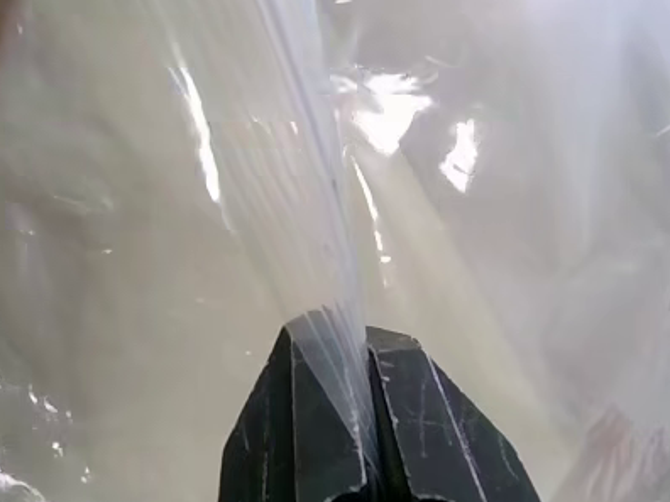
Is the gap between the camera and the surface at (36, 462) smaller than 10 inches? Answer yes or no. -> Yes
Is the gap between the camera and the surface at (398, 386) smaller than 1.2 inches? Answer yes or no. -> No
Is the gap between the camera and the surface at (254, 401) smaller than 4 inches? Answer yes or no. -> Yes
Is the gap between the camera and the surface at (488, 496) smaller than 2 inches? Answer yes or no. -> No
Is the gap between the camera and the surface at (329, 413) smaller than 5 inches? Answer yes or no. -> Yes
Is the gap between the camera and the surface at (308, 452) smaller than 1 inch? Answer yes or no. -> No
